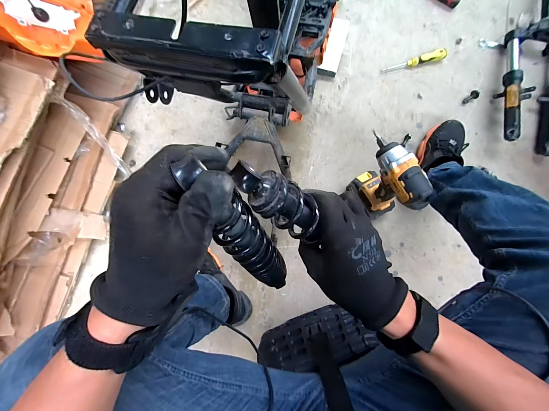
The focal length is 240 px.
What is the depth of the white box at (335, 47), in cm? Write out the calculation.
Edge pixels: (344, 19), (325, 76)
Actual size across the line of sight ≈ 19.0 cm
Size in the image = sqrt((344 - 325)^2 + (76 - 19)^2) = 60 px
Distance from the camera = focal length * actual size / size in the image = 240 * 19.0 / 60 = 76.0 cm
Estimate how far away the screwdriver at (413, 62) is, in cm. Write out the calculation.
Edge pixels: (380, 71), (447, 52)
Actual size across the line of sight ≈ 22.0 cm
Size in the image = sqrt((447 - 380)^2 + (71 - 52)^2) = 70 px
Distance from the camera = focal length * actual size / size in the image = 240 * 22.0 / 70 = 75.4 cm
